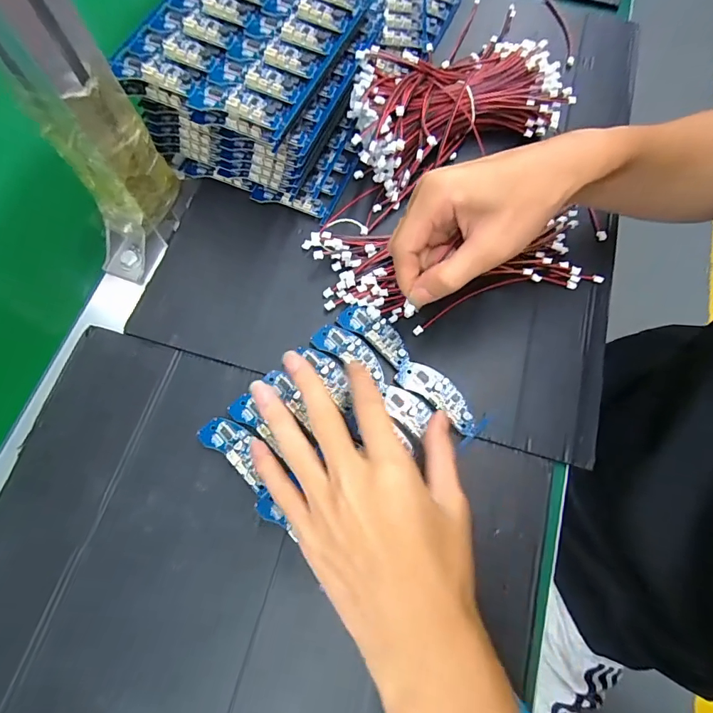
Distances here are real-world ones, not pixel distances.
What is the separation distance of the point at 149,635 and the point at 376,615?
0.162 metres

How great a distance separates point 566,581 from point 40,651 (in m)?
0.440

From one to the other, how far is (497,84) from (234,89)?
0.235 metres

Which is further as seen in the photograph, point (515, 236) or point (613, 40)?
point (613, 40)

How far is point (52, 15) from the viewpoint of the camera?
0.208 m

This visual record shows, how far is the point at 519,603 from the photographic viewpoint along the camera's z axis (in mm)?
269

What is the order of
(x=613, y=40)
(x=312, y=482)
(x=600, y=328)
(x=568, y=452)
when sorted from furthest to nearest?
(x=613, y=40) → (x=600, y=328) → (x=568, y=452) → (x=312, y=482)

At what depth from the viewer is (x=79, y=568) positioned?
269mm

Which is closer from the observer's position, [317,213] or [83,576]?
[83,576]

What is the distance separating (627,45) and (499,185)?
41.8 centimetres

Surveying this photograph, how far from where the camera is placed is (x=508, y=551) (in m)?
0.281

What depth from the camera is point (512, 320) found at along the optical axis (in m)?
0.344

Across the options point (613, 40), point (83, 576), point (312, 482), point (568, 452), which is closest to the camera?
point (312, 482)

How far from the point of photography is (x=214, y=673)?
256mm

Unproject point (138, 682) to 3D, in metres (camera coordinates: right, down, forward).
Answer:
(-0.130, 0.194, 0.251)

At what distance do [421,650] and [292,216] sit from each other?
317mm

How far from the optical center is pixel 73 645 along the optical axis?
25.4 cm

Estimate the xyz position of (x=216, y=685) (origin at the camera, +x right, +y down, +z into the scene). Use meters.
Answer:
(-0.084, 0.198, 0.254)

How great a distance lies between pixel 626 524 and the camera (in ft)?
1.266

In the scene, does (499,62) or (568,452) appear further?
(499,62)

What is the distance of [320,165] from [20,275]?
714 millimetres

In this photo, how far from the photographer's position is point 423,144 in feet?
1.171

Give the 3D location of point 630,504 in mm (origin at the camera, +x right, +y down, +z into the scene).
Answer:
(251, 135, 386)
